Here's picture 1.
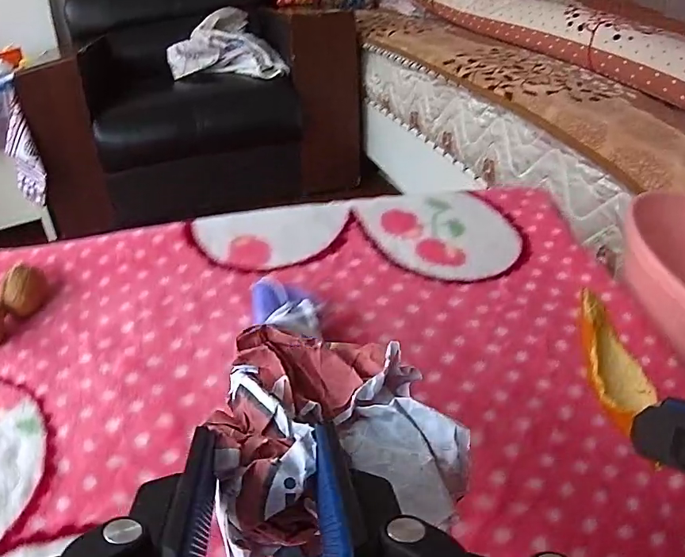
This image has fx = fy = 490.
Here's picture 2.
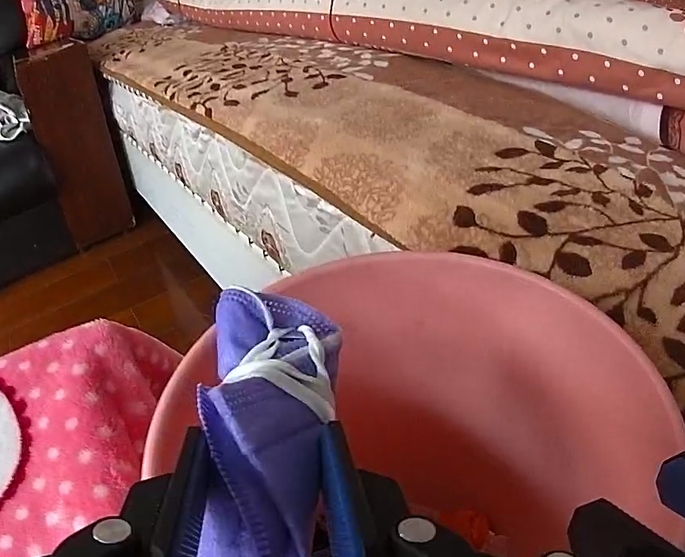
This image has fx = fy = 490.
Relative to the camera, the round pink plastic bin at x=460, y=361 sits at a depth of 10.9 in.
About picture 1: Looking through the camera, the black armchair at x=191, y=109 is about 45.8 in away.
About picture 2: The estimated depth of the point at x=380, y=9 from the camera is 23.7 in.
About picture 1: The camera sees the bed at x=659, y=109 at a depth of 25.7 in.
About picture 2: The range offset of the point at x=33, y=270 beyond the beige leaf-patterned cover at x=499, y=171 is 27.8 in.
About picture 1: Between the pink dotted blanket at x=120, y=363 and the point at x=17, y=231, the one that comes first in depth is the pink dotted blanket at x=120, y=363.
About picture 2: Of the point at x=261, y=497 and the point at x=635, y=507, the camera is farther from the point at x=635, y=507.
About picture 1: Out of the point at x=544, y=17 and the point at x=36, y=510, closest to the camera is the point at x=36, y=510.
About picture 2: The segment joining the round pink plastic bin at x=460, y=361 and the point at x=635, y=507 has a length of 5.3 in.
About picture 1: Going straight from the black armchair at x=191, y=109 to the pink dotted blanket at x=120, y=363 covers 42.0 in.
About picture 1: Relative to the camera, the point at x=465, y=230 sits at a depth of 13.8 in.
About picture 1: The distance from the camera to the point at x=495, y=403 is 9.2 in.
